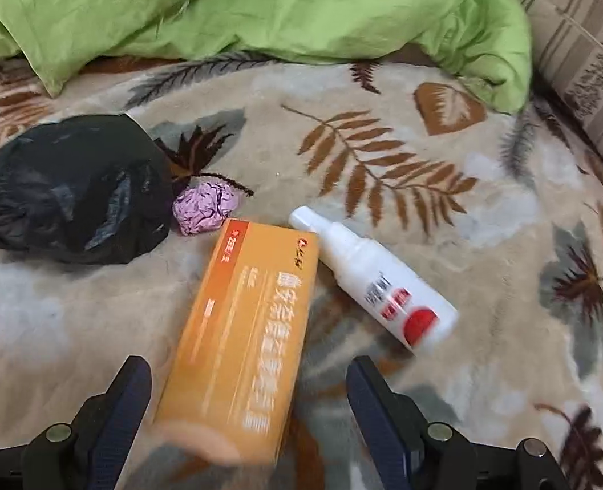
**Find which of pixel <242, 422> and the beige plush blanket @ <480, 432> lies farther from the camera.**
beige plush blanket @ <480, 432>

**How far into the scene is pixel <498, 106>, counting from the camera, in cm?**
40.1

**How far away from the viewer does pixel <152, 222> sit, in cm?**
16.0

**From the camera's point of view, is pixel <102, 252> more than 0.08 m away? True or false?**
True.

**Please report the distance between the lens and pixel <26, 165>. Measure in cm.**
11.6

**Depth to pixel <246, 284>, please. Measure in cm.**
14.3

